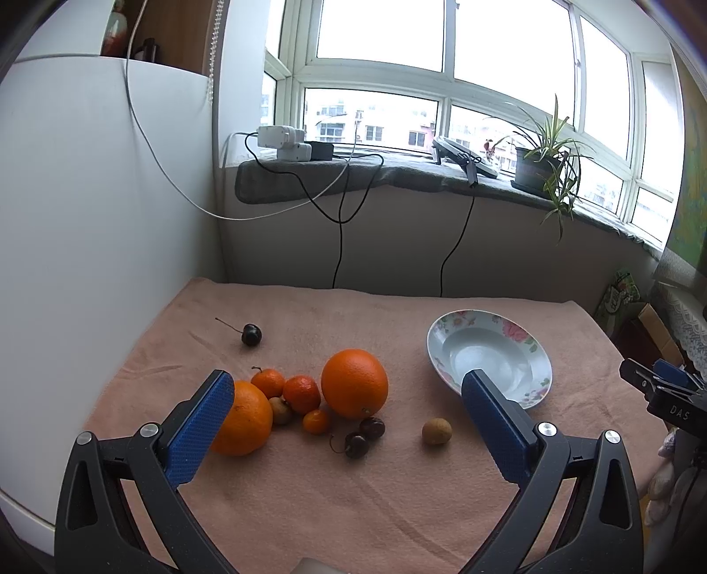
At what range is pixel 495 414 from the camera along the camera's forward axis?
0.075 metres

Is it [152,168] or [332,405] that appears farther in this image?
[152,168]

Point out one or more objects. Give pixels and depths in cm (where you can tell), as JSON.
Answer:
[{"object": "small brown fruit", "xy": [437, 431], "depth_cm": 21.9}, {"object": "windowsill", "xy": [397, 176], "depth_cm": 48.3}, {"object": "lone cherry", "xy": [251, 334], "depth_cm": 32.5}, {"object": "white panel", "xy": [89, 220]}, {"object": "empty flowered bowl", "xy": [487, 354], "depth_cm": 33.1}]

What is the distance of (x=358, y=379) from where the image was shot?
0.231 m

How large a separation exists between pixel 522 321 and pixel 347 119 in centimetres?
113.6

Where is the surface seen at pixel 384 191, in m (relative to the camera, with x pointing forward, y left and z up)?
(0.497, -0.070, 0.197)

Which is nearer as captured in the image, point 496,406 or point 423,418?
point 496,406

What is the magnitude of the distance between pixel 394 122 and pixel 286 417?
1290 millimetres

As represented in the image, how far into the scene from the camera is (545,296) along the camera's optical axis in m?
0.626

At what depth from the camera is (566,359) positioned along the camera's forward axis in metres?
0.323

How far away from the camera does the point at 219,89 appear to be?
0.383 meters

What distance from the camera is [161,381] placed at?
25.6cm

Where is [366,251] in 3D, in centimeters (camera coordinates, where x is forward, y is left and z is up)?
(55.5, -3.9, 8.8)

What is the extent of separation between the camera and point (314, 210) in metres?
0.516

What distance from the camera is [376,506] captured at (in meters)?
0.173

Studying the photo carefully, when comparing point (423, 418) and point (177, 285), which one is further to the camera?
point (177, 285)

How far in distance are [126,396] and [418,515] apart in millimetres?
328

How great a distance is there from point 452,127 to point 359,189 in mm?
968
